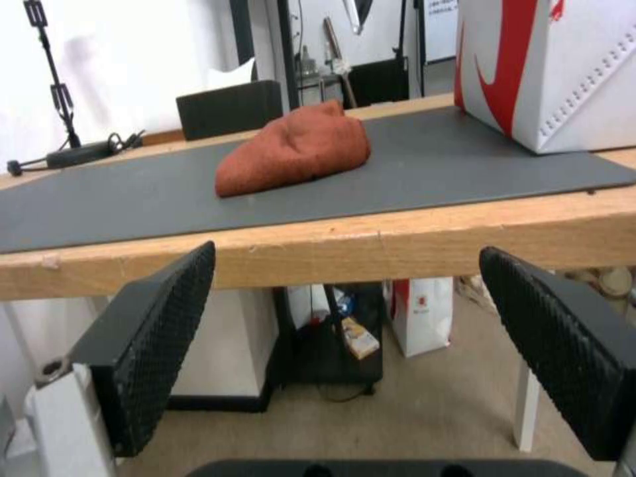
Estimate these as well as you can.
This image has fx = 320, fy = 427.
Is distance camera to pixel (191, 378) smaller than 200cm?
yes

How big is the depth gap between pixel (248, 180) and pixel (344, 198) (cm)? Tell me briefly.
4.7cm.

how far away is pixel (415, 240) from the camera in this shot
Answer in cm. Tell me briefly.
Roughly 17.7cm.

